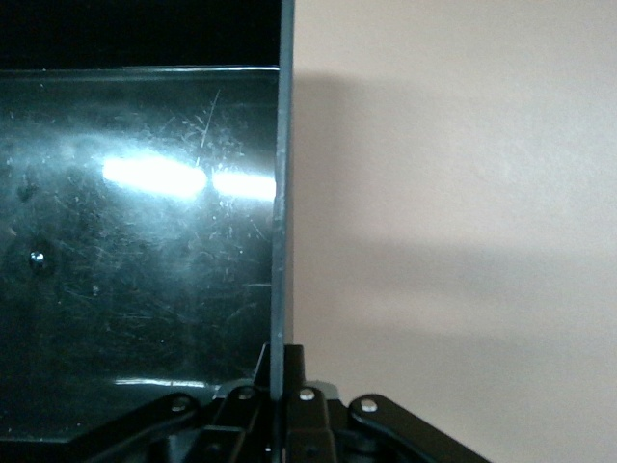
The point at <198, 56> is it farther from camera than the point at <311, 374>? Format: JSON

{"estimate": false}

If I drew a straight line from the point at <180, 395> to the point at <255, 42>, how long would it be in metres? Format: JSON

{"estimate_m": 0.166}

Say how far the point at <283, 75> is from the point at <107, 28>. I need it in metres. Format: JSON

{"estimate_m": 0.118}

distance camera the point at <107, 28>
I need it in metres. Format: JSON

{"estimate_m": 0.180}

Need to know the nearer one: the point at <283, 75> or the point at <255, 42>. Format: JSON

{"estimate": "point at <283, 75>"}

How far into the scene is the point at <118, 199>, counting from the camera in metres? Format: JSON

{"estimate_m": 0.217}

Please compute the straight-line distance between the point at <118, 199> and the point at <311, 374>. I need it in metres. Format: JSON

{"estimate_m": 0.166}

